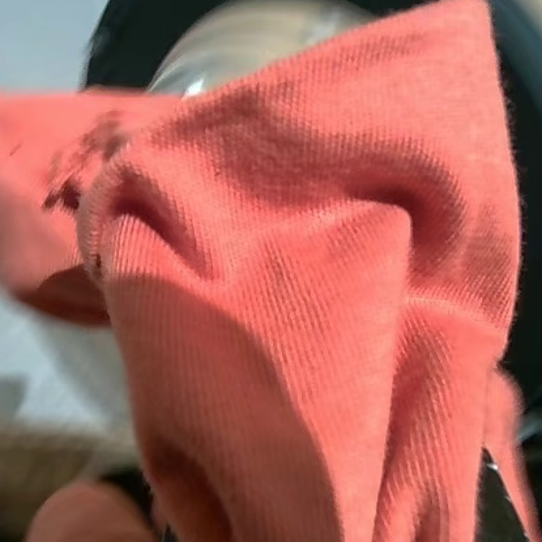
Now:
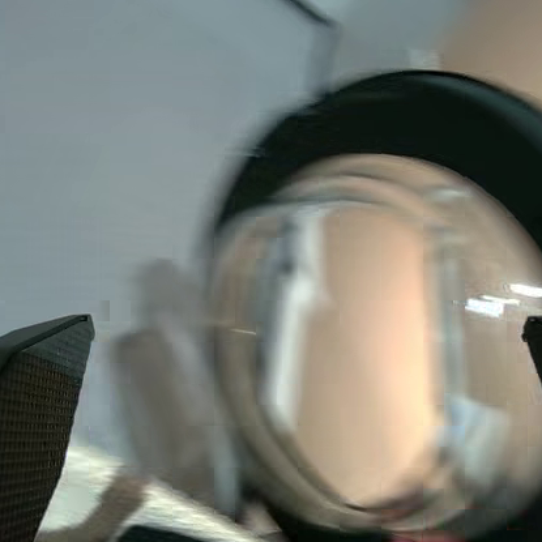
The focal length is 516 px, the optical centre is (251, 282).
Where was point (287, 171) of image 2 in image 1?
[151, 54]
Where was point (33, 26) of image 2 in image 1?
out of view
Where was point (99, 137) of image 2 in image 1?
out of view
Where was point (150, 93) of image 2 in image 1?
out of view
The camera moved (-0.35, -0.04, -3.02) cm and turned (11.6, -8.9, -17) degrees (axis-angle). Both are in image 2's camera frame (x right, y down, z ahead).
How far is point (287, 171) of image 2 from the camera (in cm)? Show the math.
Match in image 1: (151, 54)
Lens distortion: small
Corrected for the turn = (151, 54) rotated by (-11.6, 8.9, 17) degrees = (286, 164)
Parallax in y = 164 - 171 = -7 px, too small to triangulate
Depth by eye ≈ 42.8 cm
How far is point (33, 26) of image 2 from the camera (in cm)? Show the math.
Match in image 1: out of view, so can't triangulate
Depth by eye ≈ 96.8 cm
